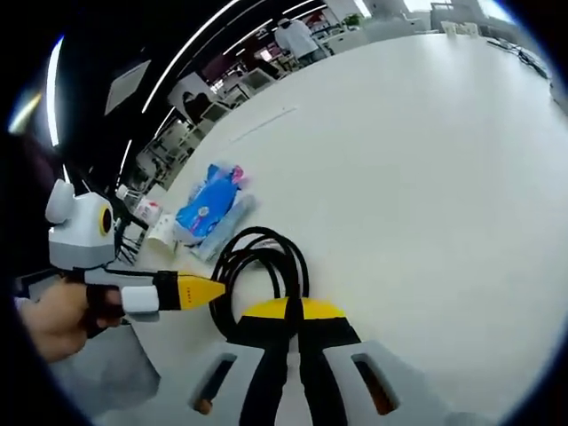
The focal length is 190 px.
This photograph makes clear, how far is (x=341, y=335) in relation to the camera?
65 mm

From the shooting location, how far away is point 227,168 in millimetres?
294

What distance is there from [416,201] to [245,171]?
270 millimetres

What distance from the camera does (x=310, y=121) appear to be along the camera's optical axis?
29.1 cm

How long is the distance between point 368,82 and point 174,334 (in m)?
0.55

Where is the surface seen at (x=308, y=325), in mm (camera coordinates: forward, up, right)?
(74, -49, 7)

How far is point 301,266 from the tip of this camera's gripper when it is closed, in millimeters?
22

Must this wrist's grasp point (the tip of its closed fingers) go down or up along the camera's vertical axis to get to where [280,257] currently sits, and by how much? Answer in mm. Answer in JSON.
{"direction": "up", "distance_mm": 20}

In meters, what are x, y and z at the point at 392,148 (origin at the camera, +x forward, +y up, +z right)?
(0.161, 0.068, 0.101)

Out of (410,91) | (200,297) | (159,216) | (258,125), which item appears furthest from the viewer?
(258,125)

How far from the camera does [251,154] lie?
341mm

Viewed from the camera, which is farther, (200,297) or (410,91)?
(410,91)

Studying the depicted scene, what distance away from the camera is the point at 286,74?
6.965 ft

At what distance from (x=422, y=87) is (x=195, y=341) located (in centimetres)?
47.2

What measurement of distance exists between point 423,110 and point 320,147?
0.15 m

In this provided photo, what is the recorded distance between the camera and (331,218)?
0.524 feet

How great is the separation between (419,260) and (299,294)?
0.09 metres

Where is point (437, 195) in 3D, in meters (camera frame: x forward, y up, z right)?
(0.112, 0.016, 0.112)

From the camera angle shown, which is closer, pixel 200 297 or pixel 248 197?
pixel 200 297

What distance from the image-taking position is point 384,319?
93 millimetres

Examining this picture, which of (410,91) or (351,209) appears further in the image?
(410,91)

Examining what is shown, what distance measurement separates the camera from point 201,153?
2.286ft

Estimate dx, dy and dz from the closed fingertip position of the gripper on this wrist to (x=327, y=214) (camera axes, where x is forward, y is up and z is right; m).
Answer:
(0.037, 0.057, 0.019)

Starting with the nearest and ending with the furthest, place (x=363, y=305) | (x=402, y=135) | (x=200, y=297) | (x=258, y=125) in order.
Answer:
(x=363, y=305)
(x=200, y=297)
(x=402, y=135)
(x=258, y=125)

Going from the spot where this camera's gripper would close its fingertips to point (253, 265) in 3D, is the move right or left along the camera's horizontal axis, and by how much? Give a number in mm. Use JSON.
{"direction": "left", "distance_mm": 51}

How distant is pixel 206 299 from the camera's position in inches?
5.41

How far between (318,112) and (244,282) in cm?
29.6
